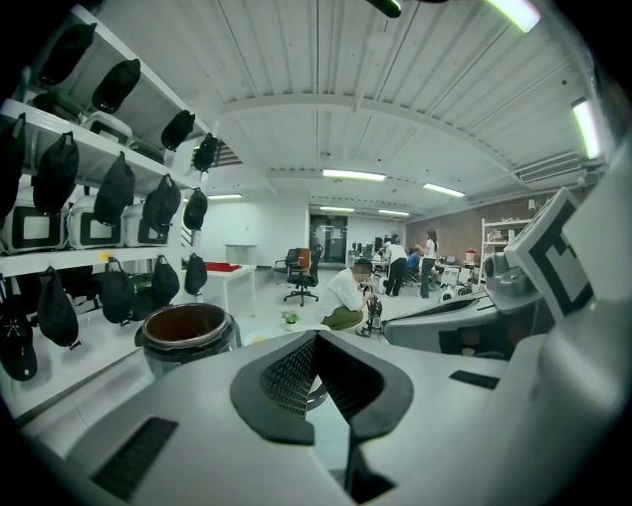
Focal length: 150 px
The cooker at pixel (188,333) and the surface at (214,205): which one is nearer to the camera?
The cooker at pixel (188,333) is closest.
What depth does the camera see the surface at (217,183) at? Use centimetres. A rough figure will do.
I'd say 401 centimetres.
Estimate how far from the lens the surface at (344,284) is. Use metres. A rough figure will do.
1.52 metres from the camera.
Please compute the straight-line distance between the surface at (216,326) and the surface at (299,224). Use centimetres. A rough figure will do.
Roughly 430 centimetres.
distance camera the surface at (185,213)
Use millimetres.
726 millimetres.
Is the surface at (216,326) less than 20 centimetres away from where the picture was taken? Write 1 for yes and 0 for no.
0
